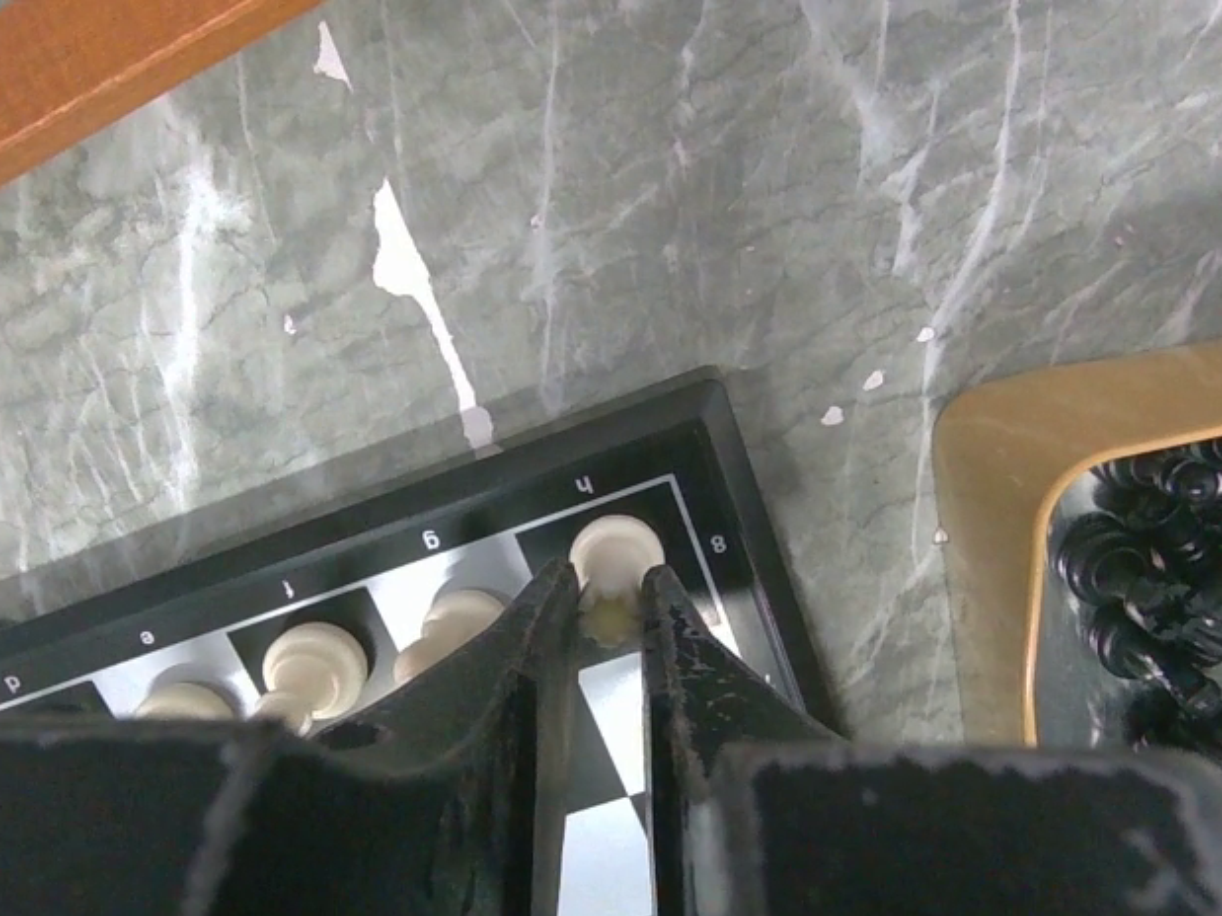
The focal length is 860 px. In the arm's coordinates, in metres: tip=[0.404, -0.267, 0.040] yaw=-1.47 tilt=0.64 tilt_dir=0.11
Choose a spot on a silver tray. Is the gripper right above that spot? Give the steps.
Silver tray: pixel (1088, 701)
Spot straight below the gripper: (614, 564)
Gap right in the image: about 0.105 m
Gap up in the image: about -0.041 m
Image right, in the arm's axes = (cos(yaw), sin(yaw)) = (cos(-1.47), sin(-1.47)) = (0.101, -0.995)
Image up, in the arm's axes = (-sin(yaw), cos(yaw)) = (0.995, 0.101)
Move = gap right * image right + gap up * image up = 0.105 * (0.101, -0.995) + (-0.041) * (0.995, 0.101) = (-0.030, -0.109) m
New position = tip + move = (0.404, -0.267) + (-0.030, -0.109) = (0.374, -0.376) m
Length of the move = sqrt((-0.030)^2 + (-0.109)^2) = 0.113 m
Lined up (within 0.02 m)? 0.113 >= 0.02, so no
